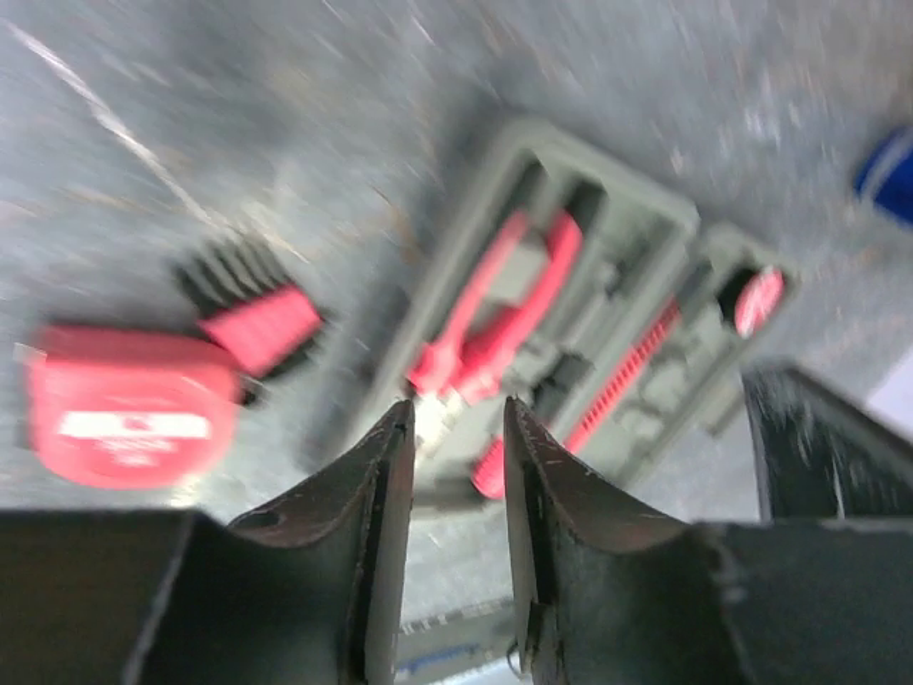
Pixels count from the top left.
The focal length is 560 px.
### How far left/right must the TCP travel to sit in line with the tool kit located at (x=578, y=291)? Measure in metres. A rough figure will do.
0.06 metres right

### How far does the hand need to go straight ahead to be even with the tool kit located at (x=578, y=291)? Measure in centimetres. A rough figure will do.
11 centimetres

